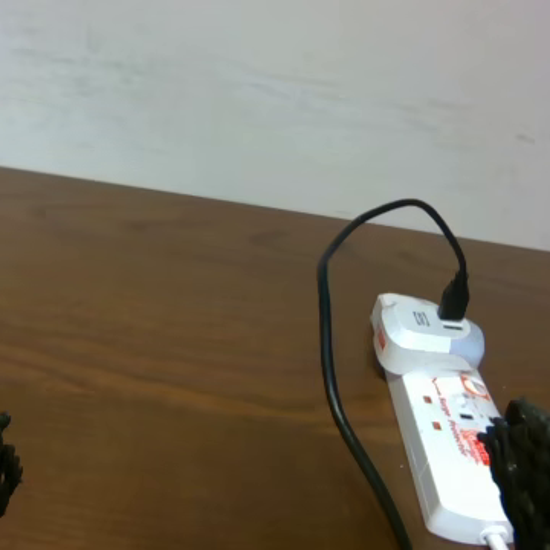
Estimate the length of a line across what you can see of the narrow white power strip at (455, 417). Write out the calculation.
True span ~ 6.4 cm
Opposite edges: (400, 429), (496, 410)
Span in the image = sqrt((496 - 400)**2 + (429 - 410)**2) = 98 px
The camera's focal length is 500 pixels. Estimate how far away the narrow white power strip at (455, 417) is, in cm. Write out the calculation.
Depth = focal length * true span / span in the image = 500 * 6.4 / 98 = 32.7 cm
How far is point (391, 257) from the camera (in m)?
0.556
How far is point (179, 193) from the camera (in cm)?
62.6
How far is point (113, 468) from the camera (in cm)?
28.0
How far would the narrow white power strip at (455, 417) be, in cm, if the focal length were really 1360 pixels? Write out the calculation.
Depth = focal length * true span / span in the image = 1360 * 6.4 / 98 = 88.8 cm
